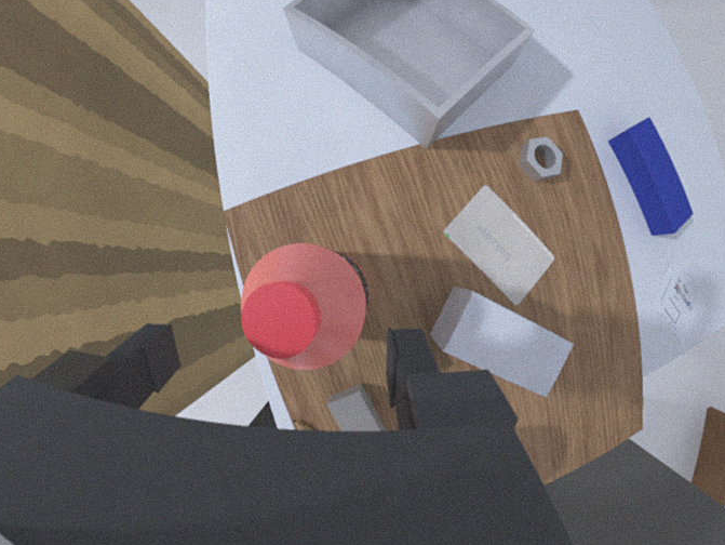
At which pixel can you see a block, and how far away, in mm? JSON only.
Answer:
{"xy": [354, 410], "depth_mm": 238}

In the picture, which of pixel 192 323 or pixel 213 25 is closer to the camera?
pixel 213 25

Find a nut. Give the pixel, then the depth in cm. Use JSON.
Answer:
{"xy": [548, 155], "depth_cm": 23.9}

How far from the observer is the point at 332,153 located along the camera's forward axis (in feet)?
0.834

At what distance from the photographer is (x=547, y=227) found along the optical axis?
0.248 meters

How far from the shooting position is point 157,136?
0.608m

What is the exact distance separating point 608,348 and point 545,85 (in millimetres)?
251

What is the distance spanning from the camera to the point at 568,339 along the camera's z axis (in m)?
0.249

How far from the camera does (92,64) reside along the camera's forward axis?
14.85 inches

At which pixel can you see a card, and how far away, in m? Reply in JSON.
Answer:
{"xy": [499, 244], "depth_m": 0.249}

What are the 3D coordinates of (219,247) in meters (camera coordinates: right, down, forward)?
(-0.395, -0.070, 0.866)

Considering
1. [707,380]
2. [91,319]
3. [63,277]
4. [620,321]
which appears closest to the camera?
[620,321]

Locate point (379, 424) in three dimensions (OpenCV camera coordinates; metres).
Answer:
(0.014, 0.119, 0.244)

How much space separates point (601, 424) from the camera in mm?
248

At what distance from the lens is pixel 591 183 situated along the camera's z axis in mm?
245

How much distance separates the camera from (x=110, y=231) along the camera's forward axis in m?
0.437

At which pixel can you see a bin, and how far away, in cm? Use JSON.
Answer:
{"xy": [411, 42], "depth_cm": 24.5}

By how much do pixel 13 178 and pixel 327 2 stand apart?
42.2 cm

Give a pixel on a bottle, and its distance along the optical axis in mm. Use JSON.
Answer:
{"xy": [296, 310], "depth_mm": 124}

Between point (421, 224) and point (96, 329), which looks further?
point (96, 329)

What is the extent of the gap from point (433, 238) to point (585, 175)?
0.516ft

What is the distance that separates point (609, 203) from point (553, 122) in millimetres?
90
